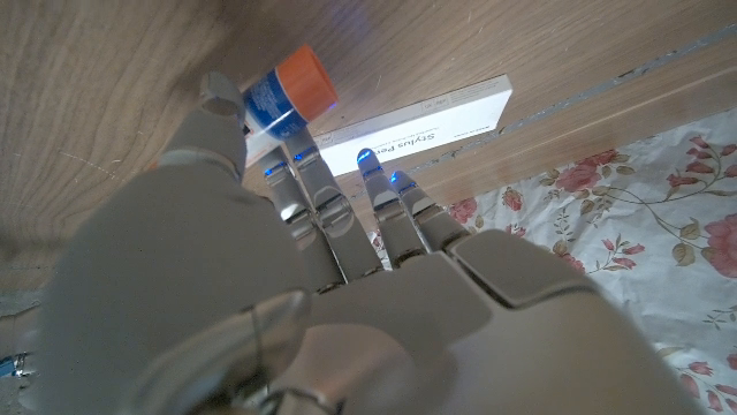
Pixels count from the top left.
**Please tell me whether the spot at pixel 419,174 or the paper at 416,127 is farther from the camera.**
the spot at pixel 419,174

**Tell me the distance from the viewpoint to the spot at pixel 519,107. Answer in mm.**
265 mm

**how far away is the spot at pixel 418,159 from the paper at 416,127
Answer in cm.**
10.6 cm

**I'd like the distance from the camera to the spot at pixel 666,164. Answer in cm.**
39.7 cm

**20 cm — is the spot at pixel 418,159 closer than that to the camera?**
no

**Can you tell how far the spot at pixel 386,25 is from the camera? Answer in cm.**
15.3 cm

